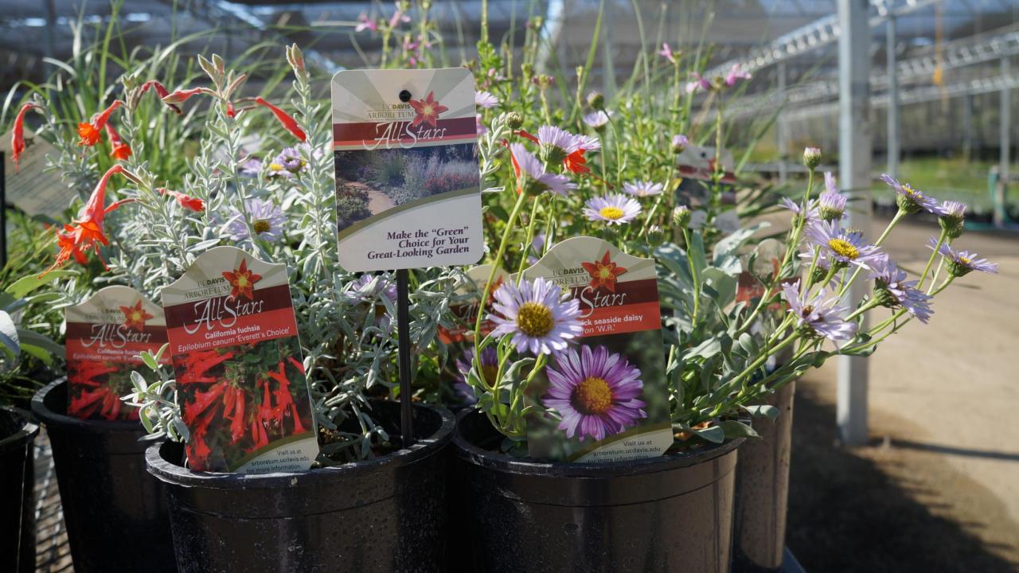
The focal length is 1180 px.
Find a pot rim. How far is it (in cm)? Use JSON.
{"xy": [301, 477], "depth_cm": 68.0}
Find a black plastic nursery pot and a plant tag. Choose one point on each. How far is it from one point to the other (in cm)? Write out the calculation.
Black plastic nursery pot: pixel (589, 510), depth: about 70.3 cm
Plant tag: pixel (239, 365), depth: about 71.4 cm
Gap across the image: about 22.8 cm
Depth gap = 71.4 - 70.3 = 1.1 cm
Distance = sqrt(gap across the image^2 + depth gap^2) = sqrt(22.8^2 + 1.1^2) = 22.8 cm
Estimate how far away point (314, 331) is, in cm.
77.8
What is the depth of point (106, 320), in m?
0.852
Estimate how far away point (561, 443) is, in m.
0.715
